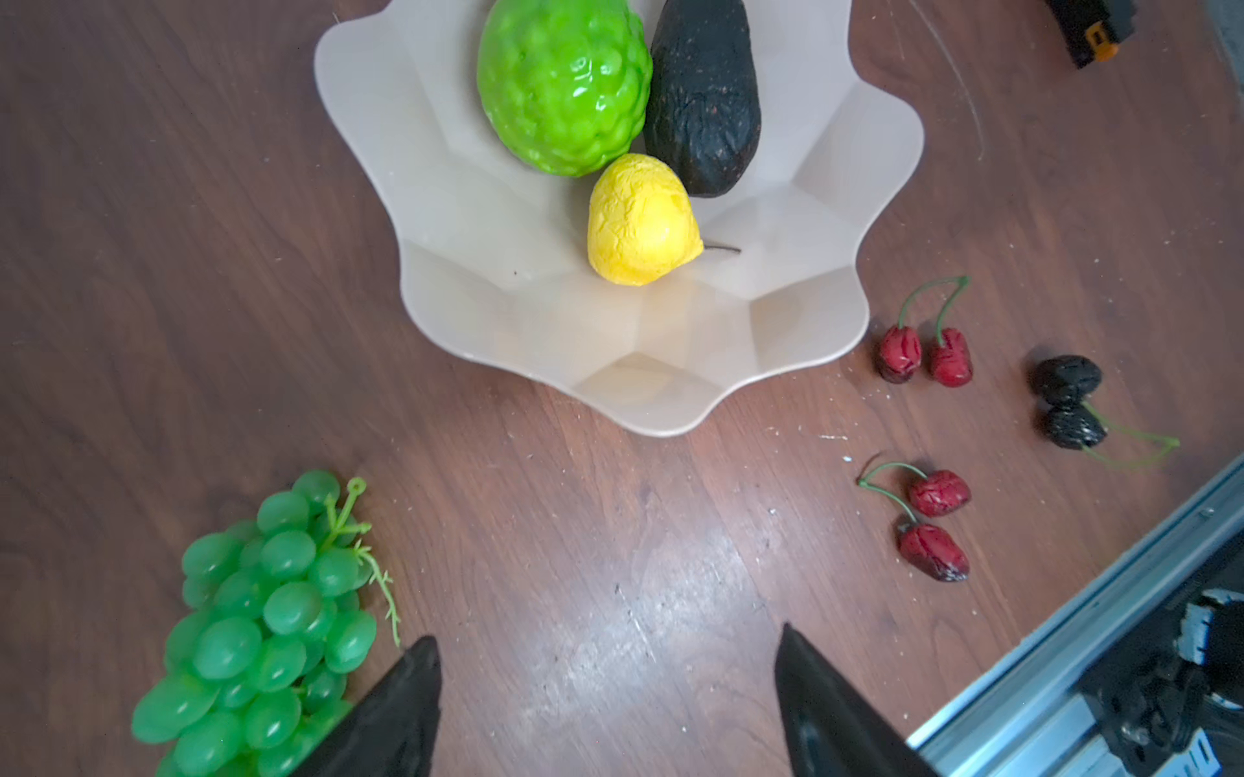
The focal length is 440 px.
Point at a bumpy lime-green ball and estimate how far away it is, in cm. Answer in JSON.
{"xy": [564, 76], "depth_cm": 17.6}
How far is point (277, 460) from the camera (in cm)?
21.3
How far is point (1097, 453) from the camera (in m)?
0.304
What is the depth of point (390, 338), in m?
0.224
